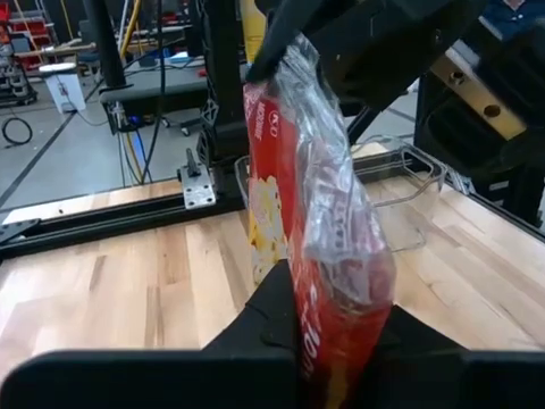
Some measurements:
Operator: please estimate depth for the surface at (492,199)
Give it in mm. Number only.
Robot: 746
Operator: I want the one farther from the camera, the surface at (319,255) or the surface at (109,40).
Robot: surface at (109,40)
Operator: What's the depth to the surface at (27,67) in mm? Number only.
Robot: 4551
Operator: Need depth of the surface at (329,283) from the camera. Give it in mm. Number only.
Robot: 62
